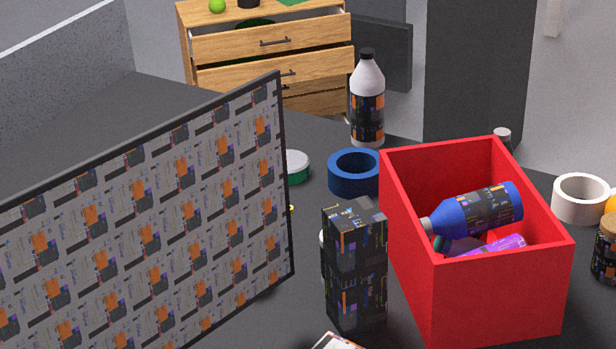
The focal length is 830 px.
The camera is separated from the bottle near (367,102) by 161.8 cm.
The range from the camera to the surface at (282,142) is 108.2 cm.
From where the picture was taken, the surface at (346,63) is about 290.4 cm away.
Comparing the surface at (338,251) with the surface at (566,220), the object at greater depth is the surface at (566,220).
The distance between the lens and the surface at (346,348) is 119.7 cm.
